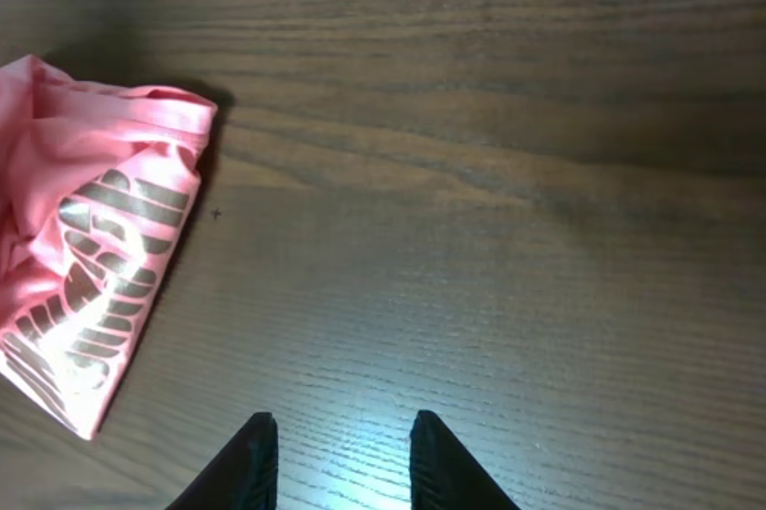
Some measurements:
forward TCP travel left to the pink fabric at (31, 180): 20.3 cm
horizontal and vertical TCP correction for the pink fabric at (31, 180): 18.0 cm left; 0.1 cm up
